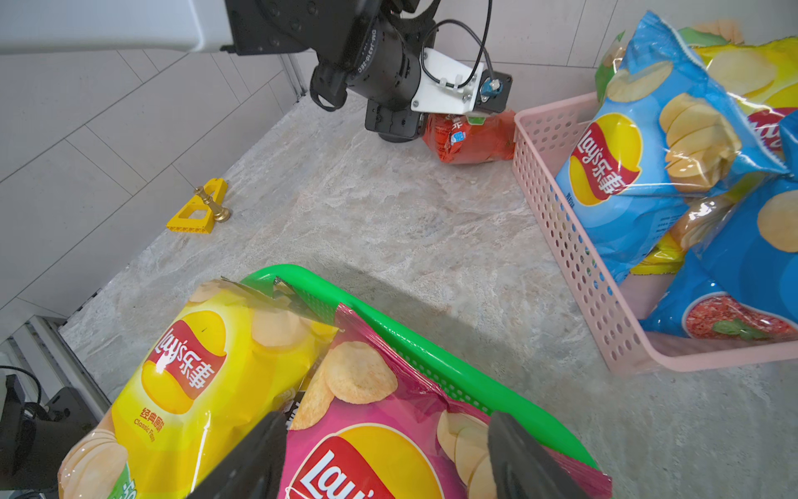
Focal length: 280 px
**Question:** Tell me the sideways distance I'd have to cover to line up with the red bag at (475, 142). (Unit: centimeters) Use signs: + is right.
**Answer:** 12.7

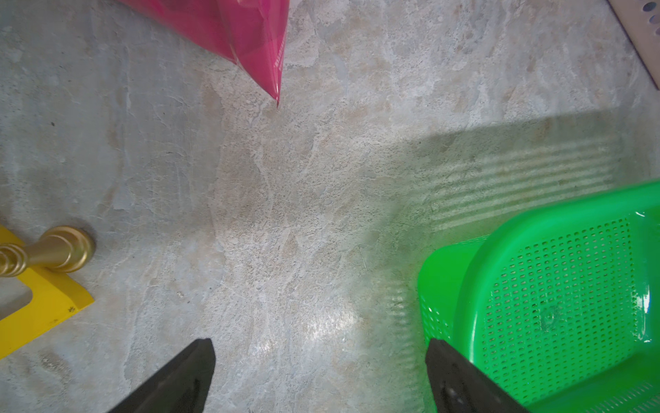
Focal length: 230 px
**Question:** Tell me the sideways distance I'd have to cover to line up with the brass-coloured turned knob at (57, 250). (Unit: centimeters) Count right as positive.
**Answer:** -17.0

